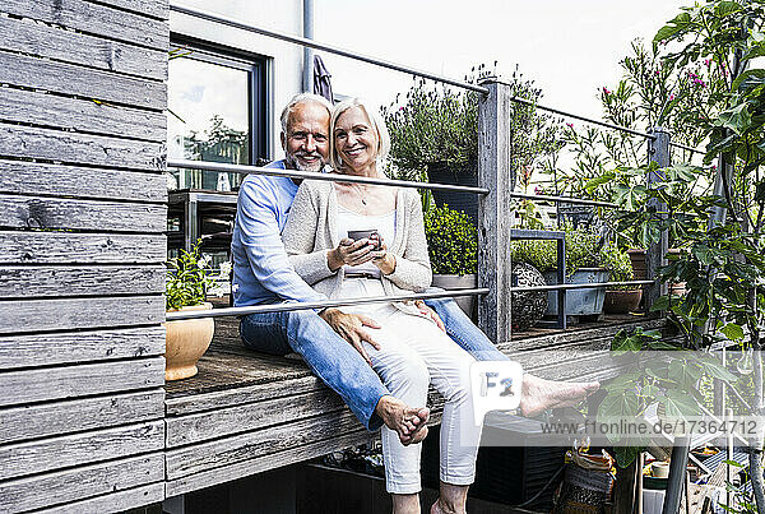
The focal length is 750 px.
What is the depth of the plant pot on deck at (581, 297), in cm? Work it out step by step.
Edges: (546, 279), (608, 279)
Actual size ≈ 24.0 cm
Size in the image = 608 - 546 = 62 px
Depth = focal length * actual size / size in the image = 750 * 24.0 / 62 = 290.3 cm
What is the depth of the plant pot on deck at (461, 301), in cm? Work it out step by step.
Edges: (473, 274), (473, 320)
Actual size ≈ 15.1 cm
Size in the image = 320 - 274 = 46 px
Depth = focal length * actual size / size in the image = 750 * 15.1 / 46 = 246.2 cm
